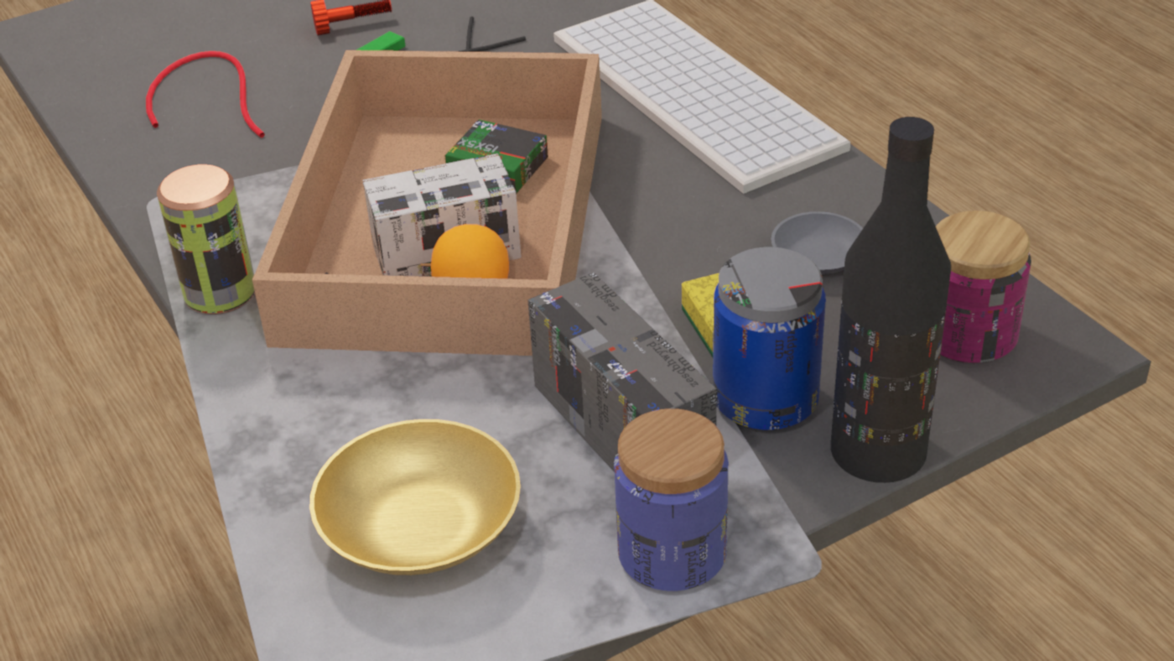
### What's the z-distance of the can at <207, 238> from the camera (metres)? Number only.
1.39

### How far is the bowl at <818, 238> beyond point <585, 332> as seen from the camera (metres)? Number only.
0.23

### What's the distance between point <521, 210> and the can at <207, 238> (metres)? Number only.
0.31

### How far back from the lens is point <667, 529> (metres)? Number only.
1.13

### Point <564, 633> is less than 0.8 meters from camera, true? Return a boolean.
False

### Check which of point <231, 25> and point <767, 656> is farther from the camera.
point <767, 656>

### How far off is the keyboard at <703, 96> from whoever took this picture (metres)? Number only.
1.67

